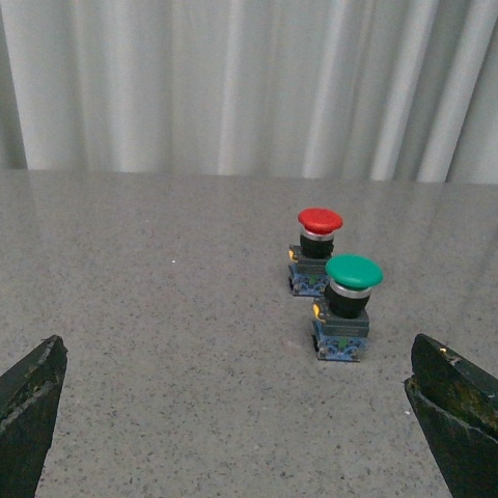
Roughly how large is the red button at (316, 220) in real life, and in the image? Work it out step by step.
True size ≈ 3.5 cm
Endpoints: (299, 220), (341, 220)
Apparent size = 341 − 299 = 42 px
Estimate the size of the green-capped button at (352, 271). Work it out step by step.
True size ≈ 3.5 cm
Endpoints: (327, 271), (382, 271)
Apparent size = 382 − 327 = 55 px
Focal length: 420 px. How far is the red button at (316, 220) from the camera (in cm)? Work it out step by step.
Depth = focal length × true size / apparent size = 420 × 3.5 / 42 = 35.0 cm
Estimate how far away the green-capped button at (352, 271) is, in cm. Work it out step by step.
Depth = focal length × true size / apparent size = 420 × 3.5 / 55 = 26.7 cm
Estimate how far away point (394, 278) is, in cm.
40.7
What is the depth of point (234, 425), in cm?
25.3
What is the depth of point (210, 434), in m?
0.248
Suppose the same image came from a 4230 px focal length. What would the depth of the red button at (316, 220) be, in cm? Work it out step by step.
Depth = focal length × true size / apparent size = 4230 × 3.5 / 42 = 352.5 cm
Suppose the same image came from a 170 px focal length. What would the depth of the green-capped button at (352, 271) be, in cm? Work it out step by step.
Depth = focal length × true size / apparent size = 170 × 3.5 / 55 = 10.8 cm
